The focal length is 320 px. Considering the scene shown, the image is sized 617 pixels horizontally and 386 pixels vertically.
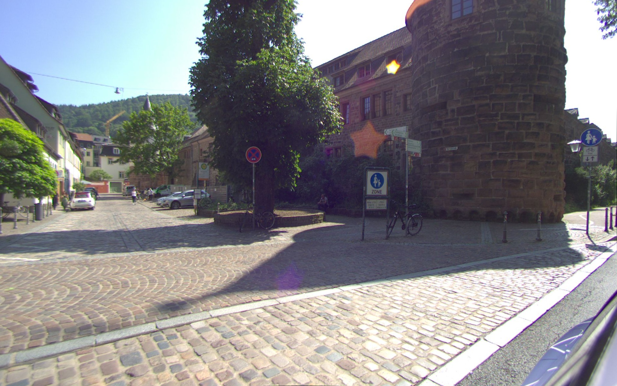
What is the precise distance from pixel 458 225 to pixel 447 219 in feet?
8.84

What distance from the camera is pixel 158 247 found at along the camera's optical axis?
786 cm

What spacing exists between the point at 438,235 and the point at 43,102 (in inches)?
1680

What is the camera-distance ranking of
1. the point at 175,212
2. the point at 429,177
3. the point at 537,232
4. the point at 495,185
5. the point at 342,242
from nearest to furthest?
1. the point at 342,242
2. the point at 537,232
3. the point at 495,185
4. the point at 429,177
5. the point at 175,212

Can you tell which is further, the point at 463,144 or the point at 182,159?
the point at 182,159

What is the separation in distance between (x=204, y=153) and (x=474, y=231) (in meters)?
11.8

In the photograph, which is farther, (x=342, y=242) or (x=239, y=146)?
(x=239, y=146)

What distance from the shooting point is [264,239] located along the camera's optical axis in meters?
9.65

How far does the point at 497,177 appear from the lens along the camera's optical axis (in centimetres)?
1468

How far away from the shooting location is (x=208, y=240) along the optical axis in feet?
29.7

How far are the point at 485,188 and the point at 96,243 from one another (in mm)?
15500

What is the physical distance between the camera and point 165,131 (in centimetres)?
5545

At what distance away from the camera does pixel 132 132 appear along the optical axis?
49.6m

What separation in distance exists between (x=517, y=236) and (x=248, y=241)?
8613 mm

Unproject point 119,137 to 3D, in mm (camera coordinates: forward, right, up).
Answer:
(51904, -30131, 8033)

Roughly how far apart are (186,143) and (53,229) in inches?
1841

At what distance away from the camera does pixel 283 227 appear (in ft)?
41.9

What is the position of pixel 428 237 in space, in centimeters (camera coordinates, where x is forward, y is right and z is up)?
(1008, 393, -147)

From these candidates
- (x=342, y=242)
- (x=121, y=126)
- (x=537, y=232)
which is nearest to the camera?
(x=342, y=242)

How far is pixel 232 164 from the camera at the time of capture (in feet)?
47.4

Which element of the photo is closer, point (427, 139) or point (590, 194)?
point (427, 139)

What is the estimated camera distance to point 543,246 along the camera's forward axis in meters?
8.69

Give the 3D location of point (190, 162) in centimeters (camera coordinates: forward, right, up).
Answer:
(5363, -1912, 436)
